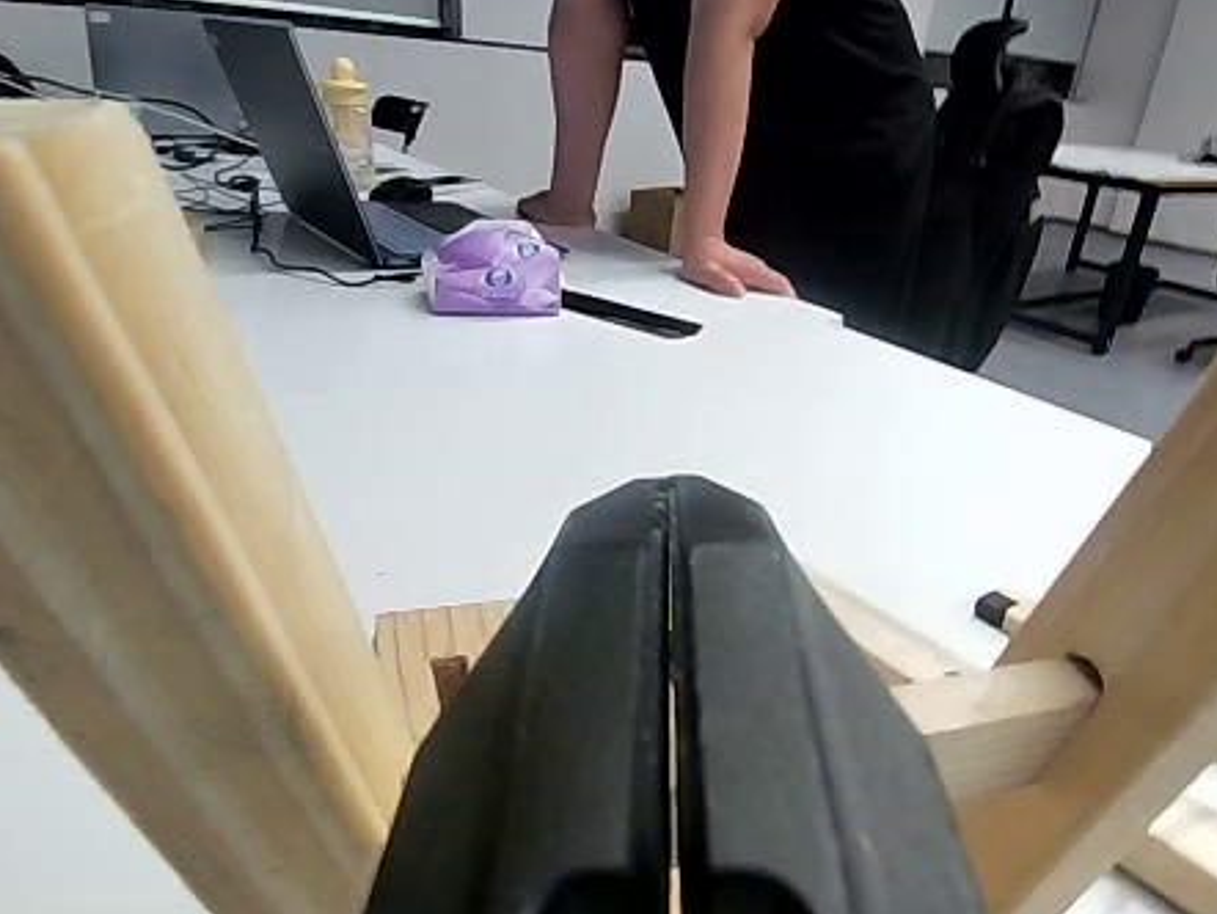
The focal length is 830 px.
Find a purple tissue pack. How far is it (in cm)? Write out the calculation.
Location: (494, 265)
Opposite edges: (422, 268), (560, 268)
Apparent span = 560 − 422 = 138 px
Physical span ≈ 12.6 cm
Distance = focal length × physical span / apparent span = 830 × 12.6 / 138 = 75.8 cm
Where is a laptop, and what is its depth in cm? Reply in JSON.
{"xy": [304, 169], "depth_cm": 92.1}
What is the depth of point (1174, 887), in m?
0.267
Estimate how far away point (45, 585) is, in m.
0.080
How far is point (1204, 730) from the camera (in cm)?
14.8
